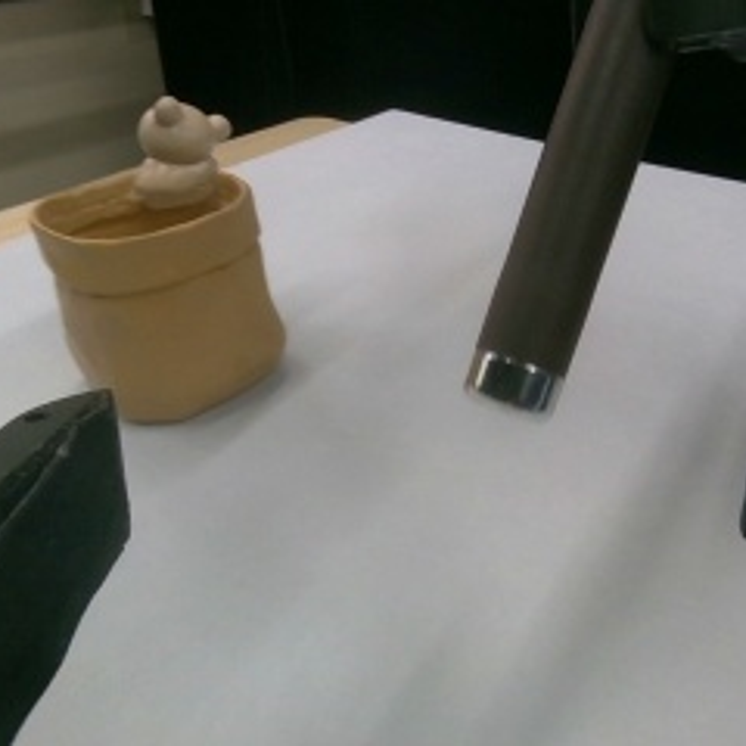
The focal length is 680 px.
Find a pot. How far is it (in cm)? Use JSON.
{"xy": [160, 306], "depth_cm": 23.0}
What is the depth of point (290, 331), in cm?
31.6
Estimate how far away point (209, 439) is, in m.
0.253
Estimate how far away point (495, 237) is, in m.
0.401
